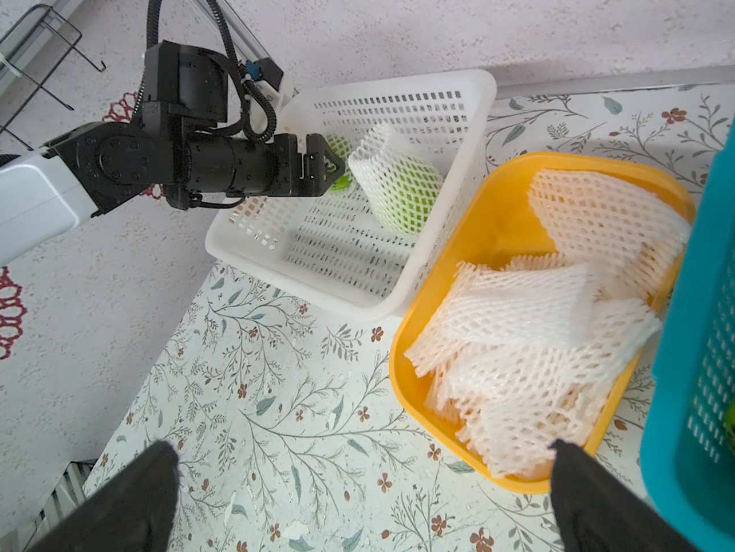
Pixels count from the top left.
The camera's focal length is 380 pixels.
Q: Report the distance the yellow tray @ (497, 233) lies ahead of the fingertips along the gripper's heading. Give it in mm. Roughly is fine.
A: about 296 mm
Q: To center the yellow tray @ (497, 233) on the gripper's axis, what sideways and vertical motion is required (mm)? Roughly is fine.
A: right by 132 mm, down by 74 mm
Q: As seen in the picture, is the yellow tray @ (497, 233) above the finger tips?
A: yes
